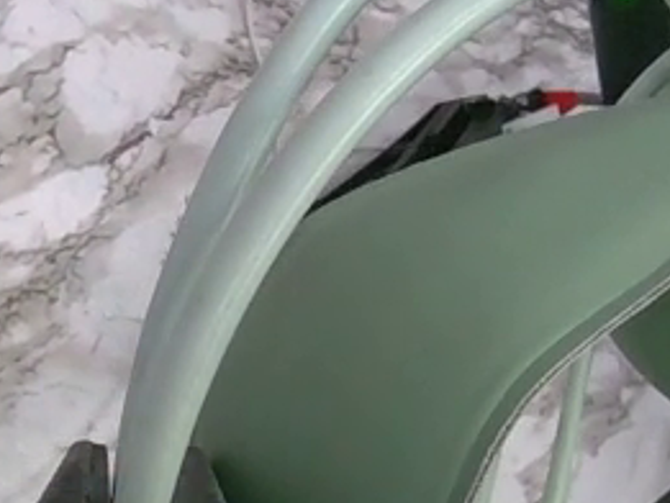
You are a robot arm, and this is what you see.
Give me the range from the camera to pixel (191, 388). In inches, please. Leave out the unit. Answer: 4.4
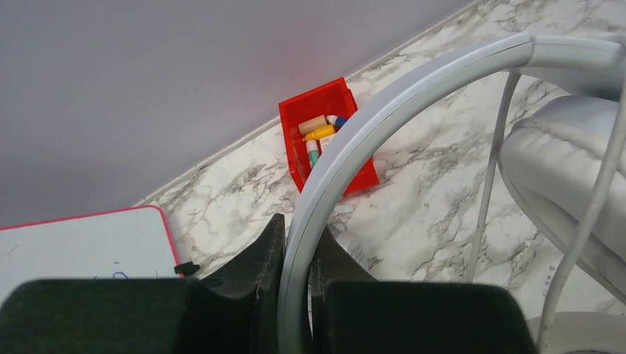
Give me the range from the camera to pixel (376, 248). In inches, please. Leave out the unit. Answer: 18.6
